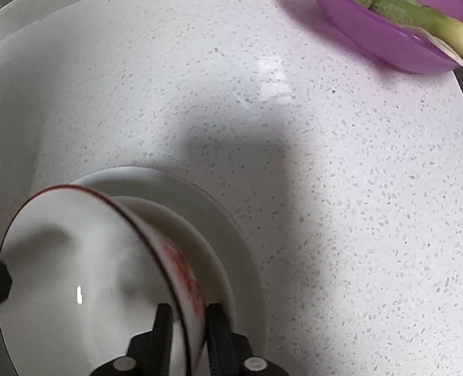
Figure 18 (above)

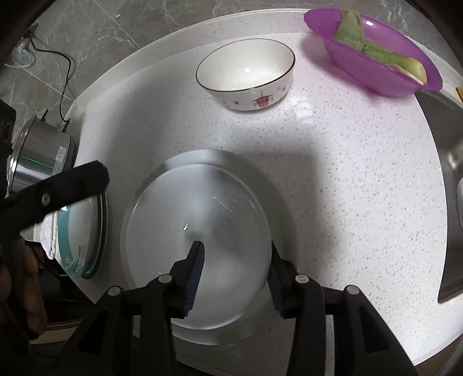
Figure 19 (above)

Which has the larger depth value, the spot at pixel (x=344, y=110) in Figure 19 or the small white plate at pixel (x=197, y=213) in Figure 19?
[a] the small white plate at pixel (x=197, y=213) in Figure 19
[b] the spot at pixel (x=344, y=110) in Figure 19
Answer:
b
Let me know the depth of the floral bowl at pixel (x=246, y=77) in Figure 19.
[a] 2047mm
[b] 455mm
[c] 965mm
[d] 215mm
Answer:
d
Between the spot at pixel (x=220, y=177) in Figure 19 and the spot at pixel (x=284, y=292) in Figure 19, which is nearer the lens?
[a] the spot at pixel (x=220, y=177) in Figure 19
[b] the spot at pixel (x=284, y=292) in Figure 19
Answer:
b
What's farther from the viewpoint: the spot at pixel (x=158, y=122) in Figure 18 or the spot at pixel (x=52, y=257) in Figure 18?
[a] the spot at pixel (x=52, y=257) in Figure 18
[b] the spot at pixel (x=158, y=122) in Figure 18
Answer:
b
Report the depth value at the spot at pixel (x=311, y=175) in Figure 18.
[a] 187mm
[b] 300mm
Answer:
a
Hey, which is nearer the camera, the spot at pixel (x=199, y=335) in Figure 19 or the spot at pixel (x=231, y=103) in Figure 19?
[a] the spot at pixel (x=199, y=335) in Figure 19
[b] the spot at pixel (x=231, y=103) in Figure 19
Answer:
a
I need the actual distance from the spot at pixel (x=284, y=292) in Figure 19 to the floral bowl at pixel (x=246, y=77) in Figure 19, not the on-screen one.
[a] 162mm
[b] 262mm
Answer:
b
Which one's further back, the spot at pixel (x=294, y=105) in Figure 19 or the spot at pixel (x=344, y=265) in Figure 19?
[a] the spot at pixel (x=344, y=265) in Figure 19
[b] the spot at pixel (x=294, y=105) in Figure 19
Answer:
b
